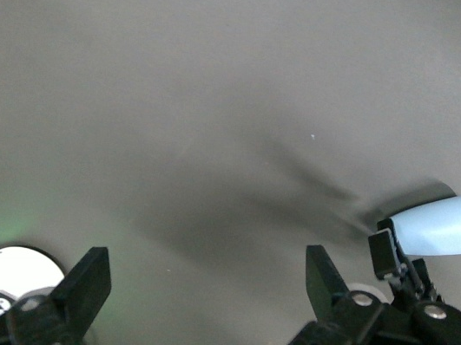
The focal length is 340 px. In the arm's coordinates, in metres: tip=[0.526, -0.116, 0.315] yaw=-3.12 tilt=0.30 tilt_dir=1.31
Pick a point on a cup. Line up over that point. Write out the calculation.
Cup: at (436, 228)
Where the gripper would land: (242, 100)
Gap right in the image ~ 0.265 m
Gap up in the image ~ -0.166 m
Image right, in the arm's axes = (cos(yaw), sin(yaw)) = (cos(-3.12), sin(-3.12)) = (-1.000, -0.022)
Image up, in the arm's axes = (-sin(yaw), cos(yaw)) = (0.022, -1.000)
Move = gap right * image right + gap up * image up = 0.265 * (-1.000, -0.022) + (-0.166) * (0.022, -1.000) = (-0.269, 0.160) m
New position = tip + move = (0.526, -0.116) + (-0.269, 0.160) = (0.257, 0.044) m
Distance to move = sqrt((-0.269)**2 + 0.160**2) = 0.313 m
Lined up already (within 0.02 m)? 0.313 >= 0.02, so no
